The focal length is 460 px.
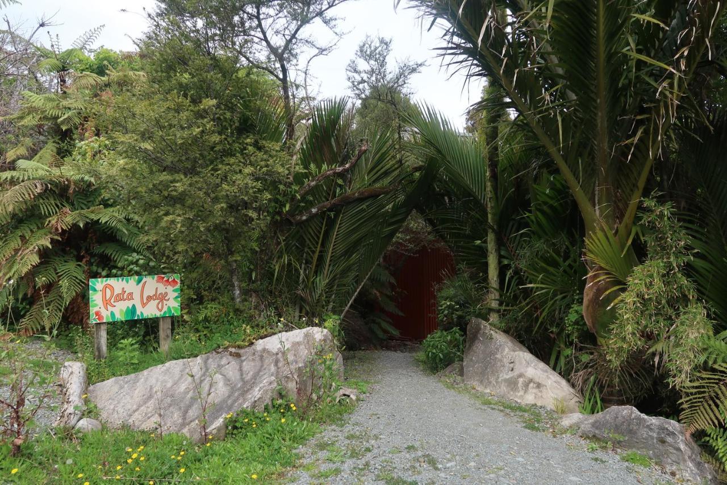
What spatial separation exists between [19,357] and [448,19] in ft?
14.5

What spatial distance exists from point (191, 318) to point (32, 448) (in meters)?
2.50

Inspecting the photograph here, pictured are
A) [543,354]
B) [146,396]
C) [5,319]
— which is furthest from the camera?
[5,319]

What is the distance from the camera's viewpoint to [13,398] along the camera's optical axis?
3.13 m

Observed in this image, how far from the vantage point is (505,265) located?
5500 mm

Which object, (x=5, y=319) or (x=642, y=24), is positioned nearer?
(x=642, y=24)

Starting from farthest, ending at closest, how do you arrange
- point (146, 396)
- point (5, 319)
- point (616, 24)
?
point (5, 319), point (146, 396), point (616, 24)

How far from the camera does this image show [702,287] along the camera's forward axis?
3678 mm

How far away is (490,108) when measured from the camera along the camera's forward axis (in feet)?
14.6

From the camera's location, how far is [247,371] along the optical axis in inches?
154

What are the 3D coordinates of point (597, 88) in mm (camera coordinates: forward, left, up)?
(3457, -1762, 1160)

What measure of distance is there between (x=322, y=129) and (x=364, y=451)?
12.2 ft

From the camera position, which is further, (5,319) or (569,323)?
(5,319)

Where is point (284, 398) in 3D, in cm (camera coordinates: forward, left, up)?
(377, 65, -128)

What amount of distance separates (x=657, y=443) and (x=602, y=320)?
0.98 metres

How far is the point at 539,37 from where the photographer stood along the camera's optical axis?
13.0ft

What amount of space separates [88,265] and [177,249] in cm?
211

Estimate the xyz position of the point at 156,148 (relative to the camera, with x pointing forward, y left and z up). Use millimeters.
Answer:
(4547, 2053, 935)

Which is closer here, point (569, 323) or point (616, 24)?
point (616, 24)

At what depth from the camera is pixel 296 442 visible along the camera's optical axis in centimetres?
330

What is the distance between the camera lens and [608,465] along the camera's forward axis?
3.01m

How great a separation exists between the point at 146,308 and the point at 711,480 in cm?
507

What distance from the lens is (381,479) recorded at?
107 inches
